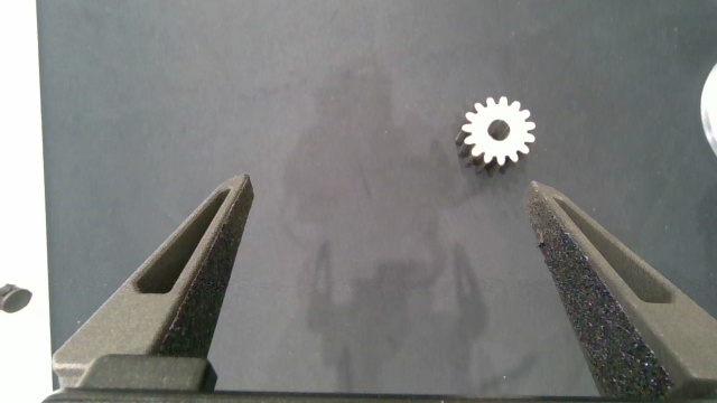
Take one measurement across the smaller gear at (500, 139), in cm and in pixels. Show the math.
Actual size ~ 4.3 cm
Edges: (474, 113), (518, 157)
Size in the image = sqrt((518 - 474)**2 + (157 - 113)**2) = 62 px
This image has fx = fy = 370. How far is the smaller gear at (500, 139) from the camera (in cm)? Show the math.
Distance = focal length * actual size / size in the image = 370 * 4.3 / 62 = 25.7 cm
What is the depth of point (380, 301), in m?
0.279
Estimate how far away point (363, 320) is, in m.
0.278
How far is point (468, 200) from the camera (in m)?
0.283
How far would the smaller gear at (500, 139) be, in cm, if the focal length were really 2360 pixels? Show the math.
Distance = focal length * actual size / size in the image = 2360 * 4.3 / 62 = 163.7 cm
